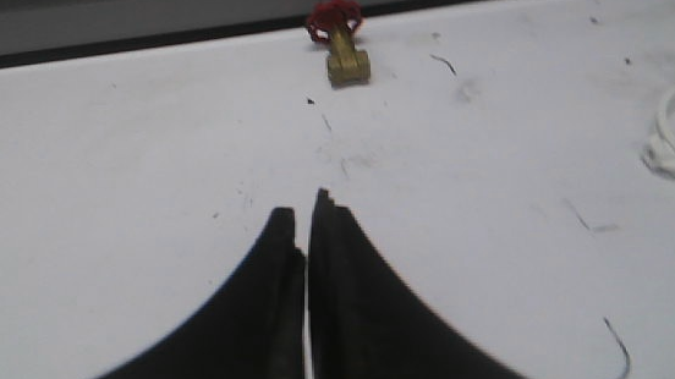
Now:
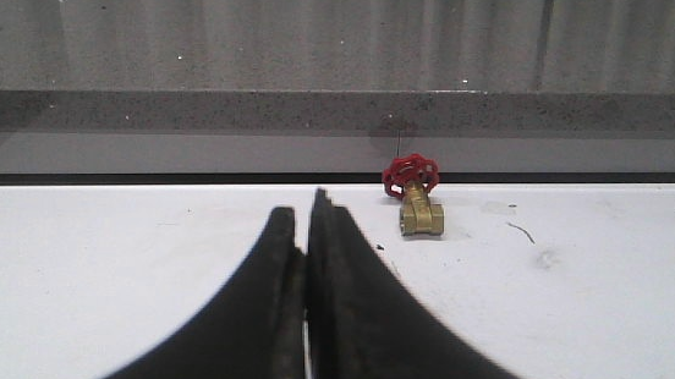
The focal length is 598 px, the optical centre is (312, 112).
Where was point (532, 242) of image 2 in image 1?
[454, 74]
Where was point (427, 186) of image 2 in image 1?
[351, 28]
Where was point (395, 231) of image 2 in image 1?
[323, 81]
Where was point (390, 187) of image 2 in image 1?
[315, 33]
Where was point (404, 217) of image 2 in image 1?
[331, 67]
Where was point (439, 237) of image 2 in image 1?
[366, 82]
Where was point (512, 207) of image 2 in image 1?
[435, 36]
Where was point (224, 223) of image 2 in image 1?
[151, 95]
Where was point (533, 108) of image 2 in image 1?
out of view
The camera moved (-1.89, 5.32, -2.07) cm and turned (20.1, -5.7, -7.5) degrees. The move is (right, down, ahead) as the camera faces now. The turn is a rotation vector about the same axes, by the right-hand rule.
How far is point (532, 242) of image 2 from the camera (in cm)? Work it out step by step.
In image 1: (454, 74)
Lens distortion: small
With the camera's turn undone = (454, 74) rotated by (-20.1, 5.7, 7.5) degrees = (517, 316)
Disparity in y = 316 - 242 = 74 px
Pixels from centre = 316 - 112 = 204 px
Depth = (focal length · move down - pixels from centre · move ahead) / disparity = (598 · 5.32 - 204 · (-2.07)) / 74 = (3181.36 - (-422.28)) / 74 = 3603.64 / 74 = 48.7 cm
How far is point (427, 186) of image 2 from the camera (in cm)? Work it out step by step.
In image 1: (351, 28)
Lens distortion: small
With the camera's turn undone = (351, 28) rotated by (-20.1, 5.7, 7.5) degrees = (410, 250)
Disparity in y = 250 - 186 = 64 px
Pixels from centre = 250 - 112 = 138 px
Depth = (focal length · move down - pixels from centre · move ahead) / disparity = (598 · 5.32 - 138 · (-2.07)) / 64 = (3181.36 - (-285.66)) / 64 = 3467.02 / 64 = 54.2 cm
